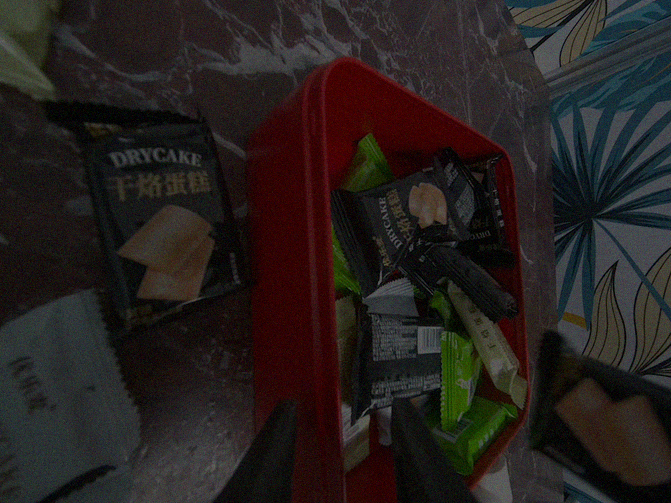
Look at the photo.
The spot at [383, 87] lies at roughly 12.1 cm from the camera.
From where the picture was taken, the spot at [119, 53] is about 10.9 cm away.
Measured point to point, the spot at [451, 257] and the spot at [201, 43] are 16.9 cm apart.
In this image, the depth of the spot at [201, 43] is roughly 12.8 cm.
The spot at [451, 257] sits 17.8 cm from the camera.
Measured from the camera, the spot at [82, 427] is 8.9 cm away.
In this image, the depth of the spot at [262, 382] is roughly 12.5 cm.
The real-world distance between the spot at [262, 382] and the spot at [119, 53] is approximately 13.6 cm.
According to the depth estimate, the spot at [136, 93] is 11.2 cm from the camera.
